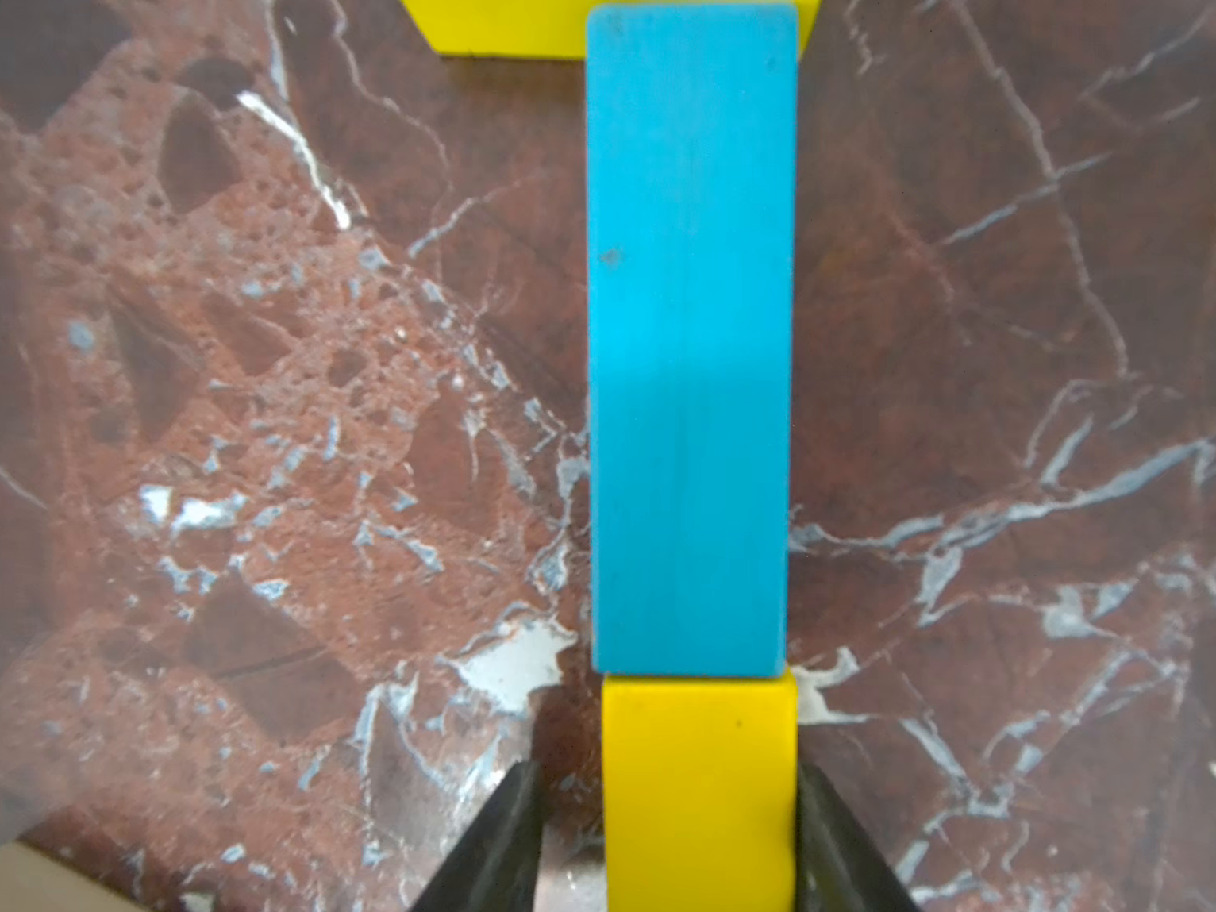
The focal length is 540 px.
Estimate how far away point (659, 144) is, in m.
0.075
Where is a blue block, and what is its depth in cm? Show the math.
Location: (688, 71)
Edge pixels: (589, 340), (790, 340)
Size in the image = 790 - 589 = 201 px
Physical size ≈ 2.9 cm
Distance = focal length × physical size / size in the image = 540 × 2.9 / 201 = 7.8 cm
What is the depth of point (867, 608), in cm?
9.4
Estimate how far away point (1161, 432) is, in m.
0.090
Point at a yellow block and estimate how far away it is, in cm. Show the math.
Location: (699, 739)
Edge pixels: (605, 813), (794, 813)
Size in the image = 794 - 605 = 189 px
Physical size ≈ 2.9 cm
Distance = focal length × physical size / size in the image = 540 × 2.9 / 189 = 8.3 cm
